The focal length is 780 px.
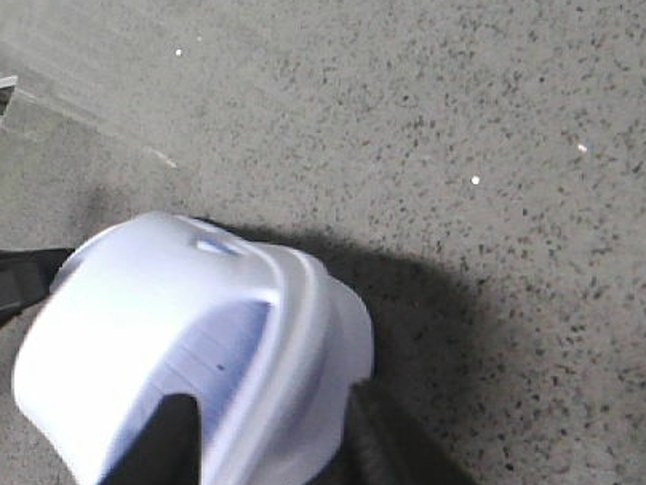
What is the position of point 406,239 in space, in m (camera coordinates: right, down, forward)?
(0.031, -0.001, 0.290)

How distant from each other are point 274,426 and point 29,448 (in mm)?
331

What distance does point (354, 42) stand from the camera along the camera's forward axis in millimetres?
364

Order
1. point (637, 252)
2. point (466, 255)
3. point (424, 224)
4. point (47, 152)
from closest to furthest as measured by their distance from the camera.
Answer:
1. point (637, 252)
2. point (466, 255)
3. point (424, 224)
4. point (47, 152)

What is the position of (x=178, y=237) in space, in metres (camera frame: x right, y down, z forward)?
(-0.049, -0.002, 0.262)

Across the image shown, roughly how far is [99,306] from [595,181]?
0.159 metres

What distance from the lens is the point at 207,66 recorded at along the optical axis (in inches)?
19.03

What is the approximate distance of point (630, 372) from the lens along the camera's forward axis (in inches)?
8.27

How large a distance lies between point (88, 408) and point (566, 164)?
0.165 metres

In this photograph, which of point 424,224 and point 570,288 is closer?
point 570,288

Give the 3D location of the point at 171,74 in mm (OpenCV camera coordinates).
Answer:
(-102, -114, 523)

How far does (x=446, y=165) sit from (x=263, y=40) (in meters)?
0.187

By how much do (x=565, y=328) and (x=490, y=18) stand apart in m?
0.130

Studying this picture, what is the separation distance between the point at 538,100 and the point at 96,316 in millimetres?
162

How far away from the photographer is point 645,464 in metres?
0.199

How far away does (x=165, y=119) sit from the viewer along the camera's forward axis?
502 mm

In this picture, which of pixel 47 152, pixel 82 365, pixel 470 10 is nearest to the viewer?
pixel 82 365

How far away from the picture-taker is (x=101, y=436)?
22.9 centimetres

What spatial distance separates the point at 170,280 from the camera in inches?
9.57

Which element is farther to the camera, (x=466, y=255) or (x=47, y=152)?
(x=47, y=152)

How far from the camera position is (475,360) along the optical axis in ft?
0.813

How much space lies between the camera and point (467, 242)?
268 millimetres

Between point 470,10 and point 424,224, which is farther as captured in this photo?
point 470,10
